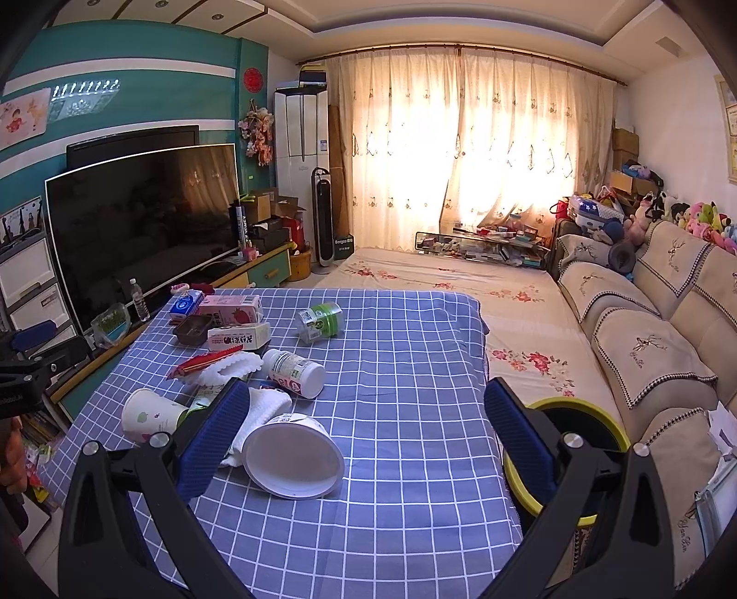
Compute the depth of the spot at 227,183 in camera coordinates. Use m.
1.811 metres
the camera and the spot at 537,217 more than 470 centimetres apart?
no
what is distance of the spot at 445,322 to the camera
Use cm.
49.1 centimetres
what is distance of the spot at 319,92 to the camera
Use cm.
209.5 centimetres
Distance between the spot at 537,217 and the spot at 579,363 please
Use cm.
178.0 centimetres
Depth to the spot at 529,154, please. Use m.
2.082 metres
